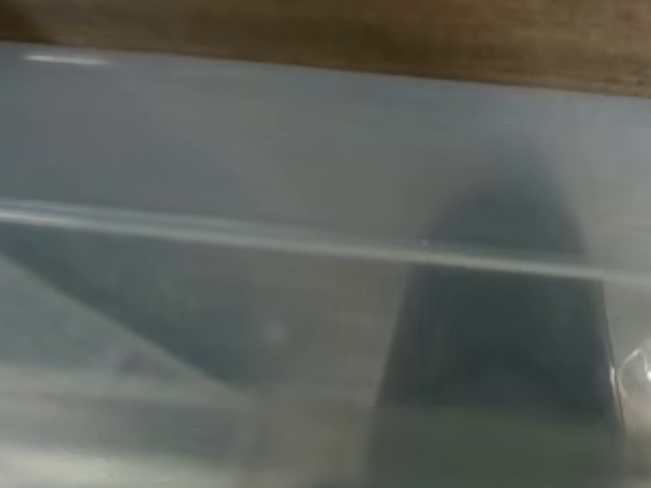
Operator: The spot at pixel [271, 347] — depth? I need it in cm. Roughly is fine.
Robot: 16 cm.
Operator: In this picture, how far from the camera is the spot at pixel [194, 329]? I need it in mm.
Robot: 163 mm.
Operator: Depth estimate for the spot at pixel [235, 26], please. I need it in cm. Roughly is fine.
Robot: 13 cm.
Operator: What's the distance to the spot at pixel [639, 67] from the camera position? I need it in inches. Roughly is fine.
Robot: 4 in.
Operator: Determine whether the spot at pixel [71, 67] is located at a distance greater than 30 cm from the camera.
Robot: No.
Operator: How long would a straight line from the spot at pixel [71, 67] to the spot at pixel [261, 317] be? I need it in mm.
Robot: 62 mm.
